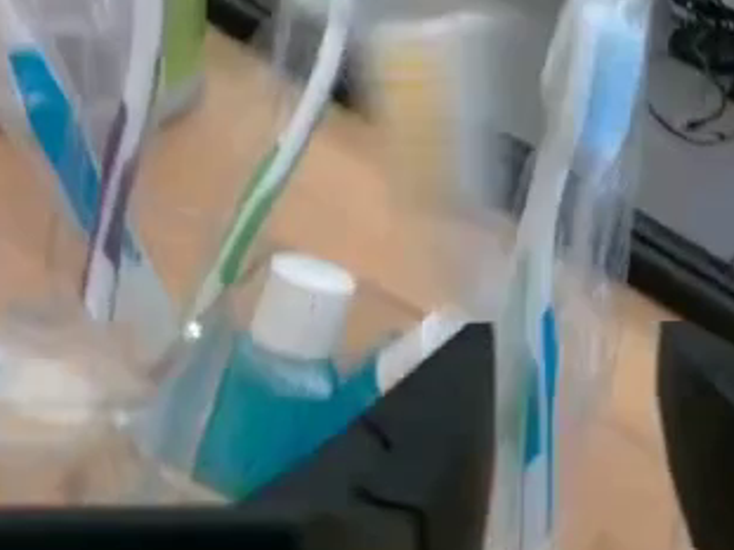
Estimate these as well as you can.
> From this vantage point, how far off is the wrapped blue-handled toothbrush at (574, 123) in centimeters? Roughly is fine. Answer in a sentence.
The distance from the camera to the wrapped blue-handled toothbrush at (574, 123) is 15 centimeters.
> Between the spot at (520, 3) and the spot at (371, 364), which is at greater depth? Answer in a sentence.
Comparing how far the spot at (520, 3) and the spot at (371, 364) are from the camera, the farther is the spot at (520, 3).
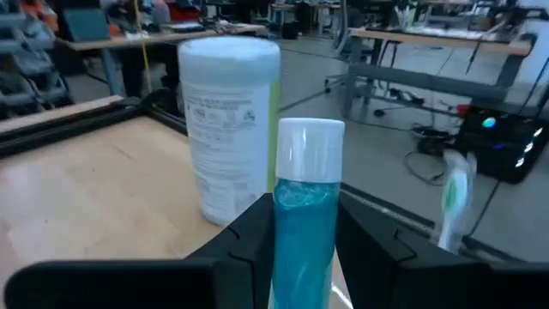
> From this vantage point, how far off is the blue toothpaste tube at (301, 214) in centimeters? Roughly is fine. Answer in a sentence.
The distance from the camera to the blue toothpaste tube at (301, 214) is 9 centimeters.
> Between the spot at (383, 239) and the spot at (391, 114), which is at greater depth? Answer in a sentence.
Comparing how far the spot at (383, 239) and the spot at (391, 114) are from the camera, the farther is the spot at (391, 114).
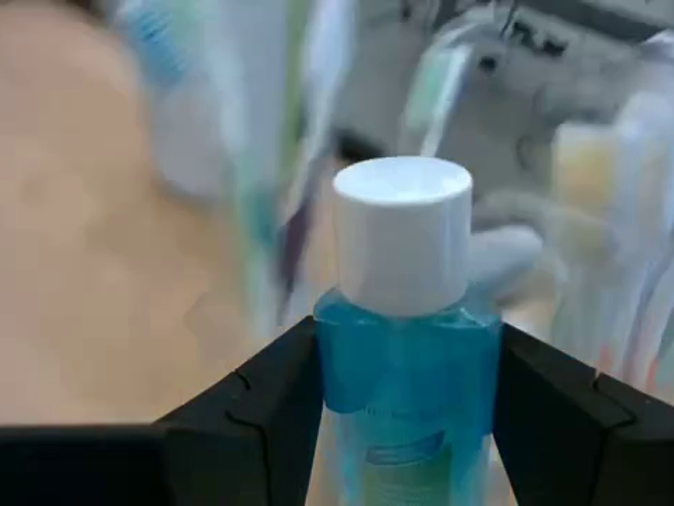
> From this vantage point, how far off is the spot at (44, 408) in centimeters? Roughly is fine. Answer in a sentence.
The distance from the camera to the spot at (44, 408) is 21 centimeters.
> Between the spot at (32, 62) and the spot at (424, 440), which is at greater depth? Answer in a sentence.
Comparing how far the spot at (32, 62) and the spot at (424, 440) are from the camera, the farther is the spot at (32, 62).
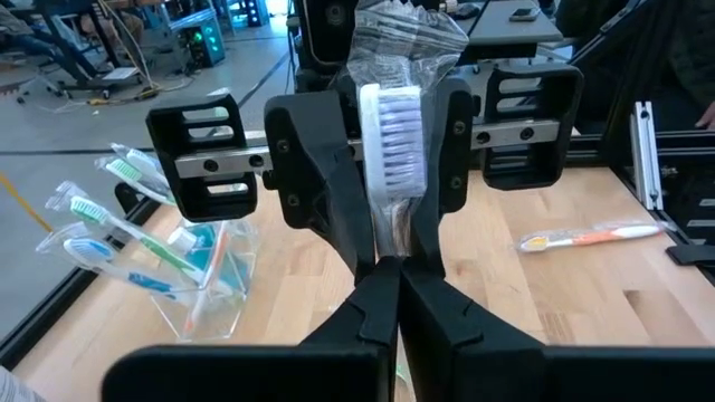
> From this vantage point, how far off is the white toothbrush at (389, 145) in centimeters? Roughly is fine. Answer in a sentence.
The distance from the camera to the white toothbrush at (389, 145) is 11 centimeters.
> Between the spot at (94, 342) and the spot at (489, 53), which is at greater depth? Answer in a sentence.
Comparing how far the spot at (94, 342) and the spot at (489, 53) are from the camera, the farther is the spot at (489, 53).
